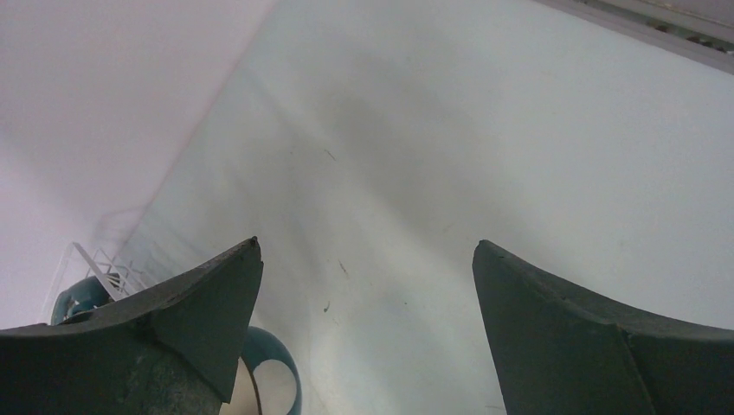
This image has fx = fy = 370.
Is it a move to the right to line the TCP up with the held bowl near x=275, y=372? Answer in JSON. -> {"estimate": false}
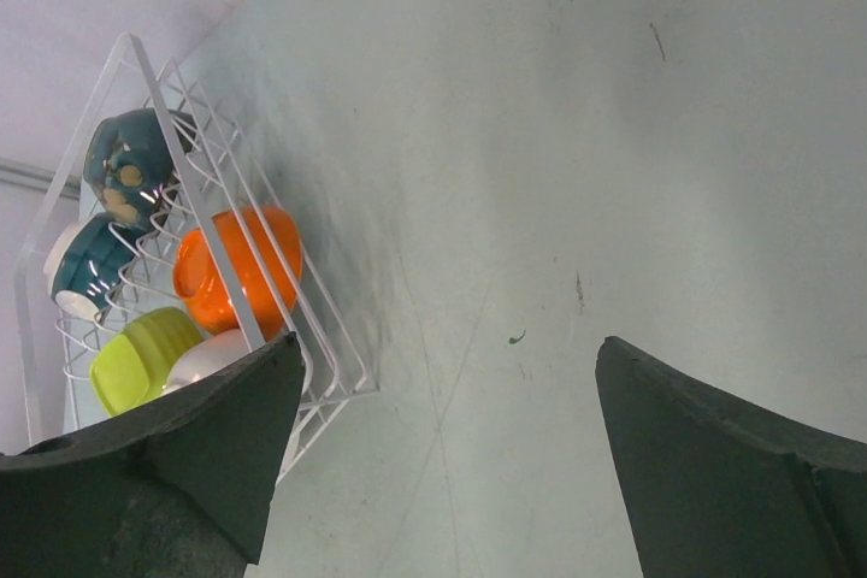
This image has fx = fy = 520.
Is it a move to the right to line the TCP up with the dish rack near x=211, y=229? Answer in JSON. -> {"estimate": false}
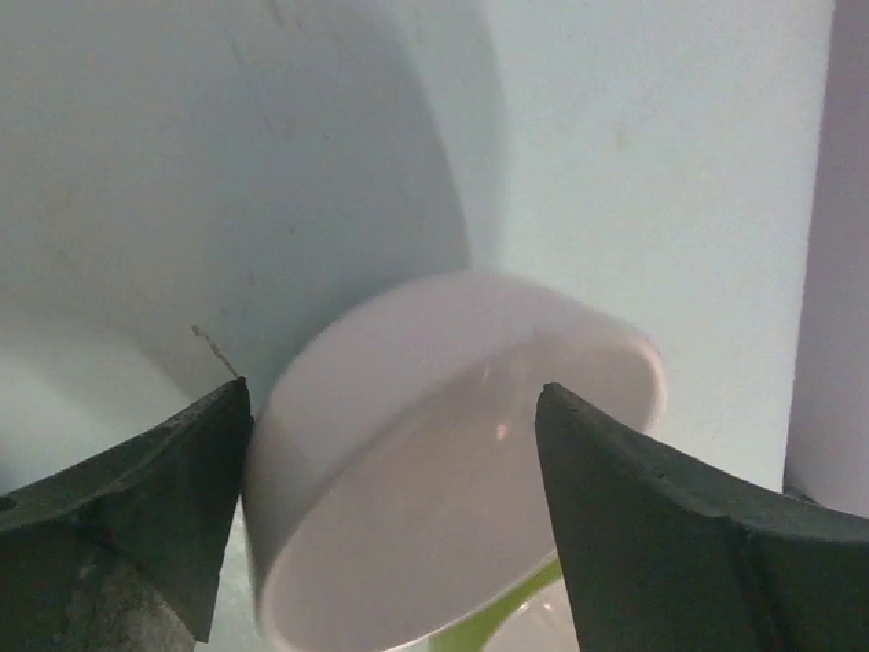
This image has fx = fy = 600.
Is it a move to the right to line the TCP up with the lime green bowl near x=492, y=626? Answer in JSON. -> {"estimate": true}
